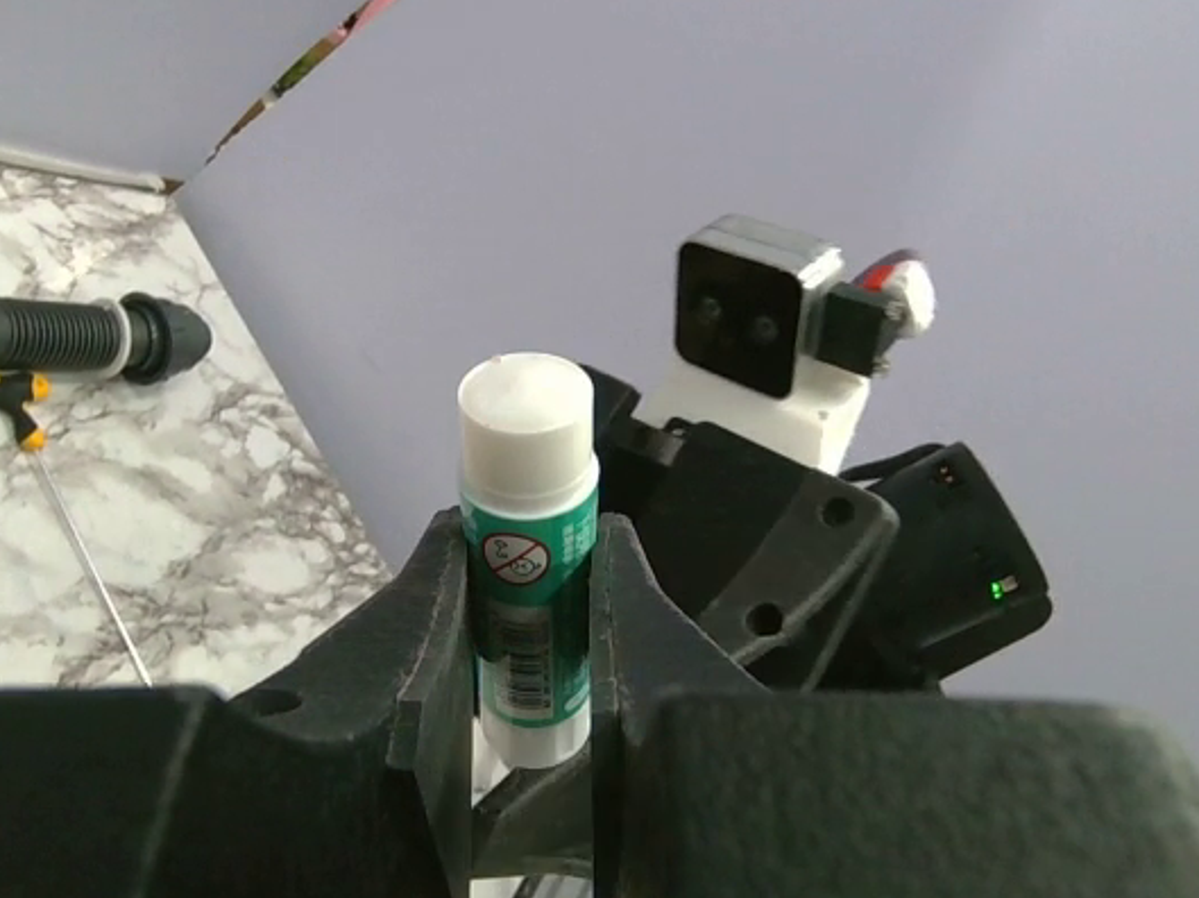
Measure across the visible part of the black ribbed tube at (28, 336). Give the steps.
Physical size ~ 4.7 cm
Endpoints: (27, 373), (29, 301)
Size in the image = sqrt((29 - 27)**2 + (373 - 301)**2) = 72 px
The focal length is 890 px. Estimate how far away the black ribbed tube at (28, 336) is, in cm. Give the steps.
Depth = focal length * physical size / size in the image = 890 * 4.7 / 72 = 58.1 cm
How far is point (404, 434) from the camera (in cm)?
86.4
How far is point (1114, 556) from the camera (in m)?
0.687
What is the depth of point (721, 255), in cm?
24.3
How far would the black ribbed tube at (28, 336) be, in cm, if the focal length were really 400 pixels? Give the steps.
Depth = focal length * physical size / size in the image = 400 * 4.7 / 72 = 26.1 cm
